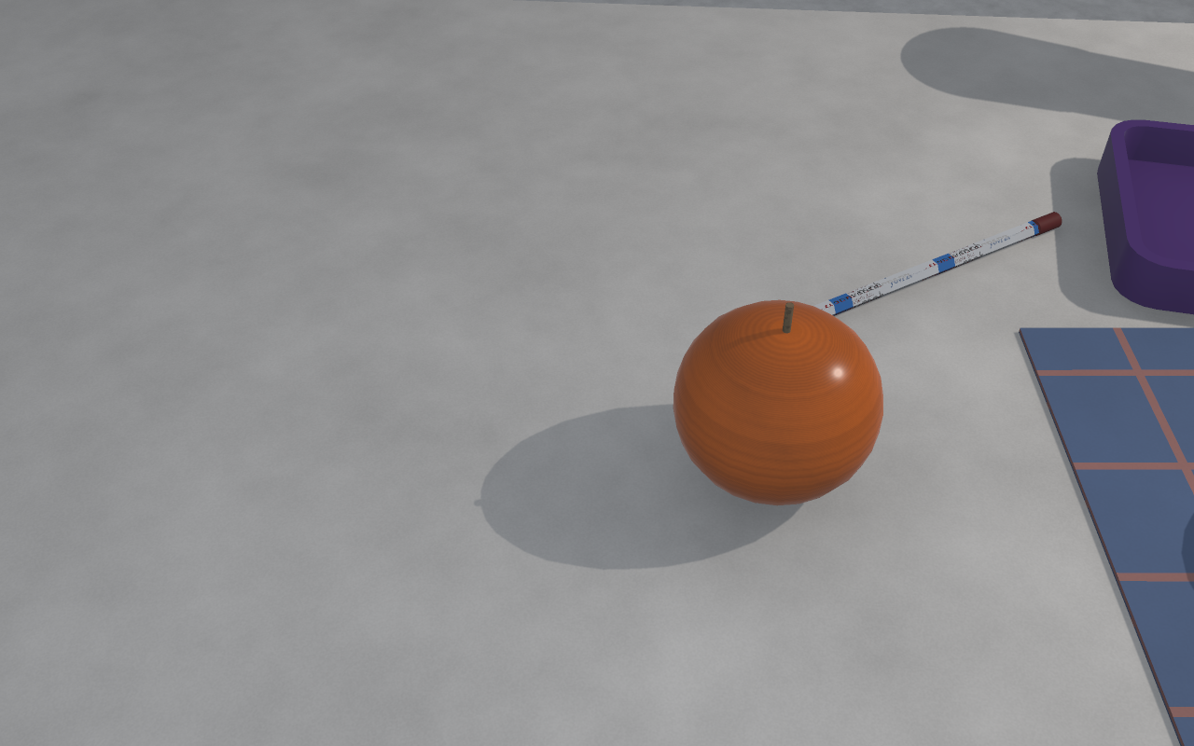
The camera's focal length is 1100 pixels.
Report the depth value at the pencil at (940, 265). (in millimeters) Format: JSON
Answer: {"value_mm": 447}
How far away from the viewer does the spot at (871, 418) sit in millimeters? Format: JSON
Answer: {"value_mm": 336}
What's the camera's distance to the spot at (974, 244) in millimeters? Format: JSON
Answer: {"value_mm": 455}
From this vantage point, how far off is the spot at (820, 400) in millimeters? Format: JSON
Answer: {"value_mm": 325}
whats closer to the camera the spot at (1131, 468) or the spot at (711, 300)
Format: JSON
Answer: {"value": "spot at (1131, 468)"}
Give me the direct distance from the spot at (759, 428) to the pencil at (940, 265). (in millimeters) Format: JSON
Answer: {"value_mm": 163}
